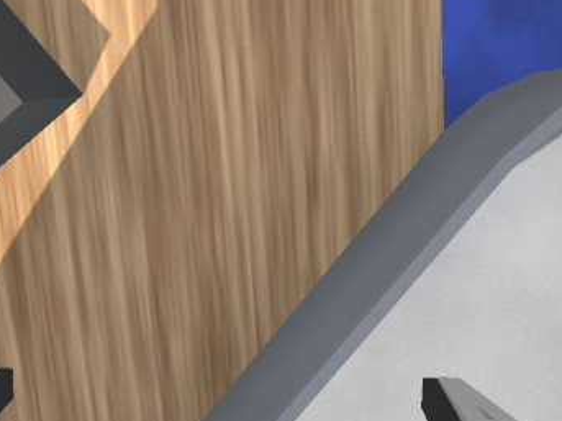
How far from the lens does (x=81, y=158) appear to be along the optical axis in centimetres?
19.9

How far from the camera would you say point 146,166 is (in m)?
0.20

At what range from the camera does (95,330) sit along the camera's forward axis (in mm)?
207

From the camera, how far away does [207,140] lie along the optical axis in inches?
7.76

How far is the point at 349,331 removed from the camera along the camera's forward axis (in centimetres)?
14.7

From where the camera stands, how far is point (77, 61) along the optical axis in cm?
19.4

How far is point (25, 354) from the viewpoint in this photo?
209 millimetres

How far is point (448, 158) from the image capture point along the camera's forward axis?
0.565ft
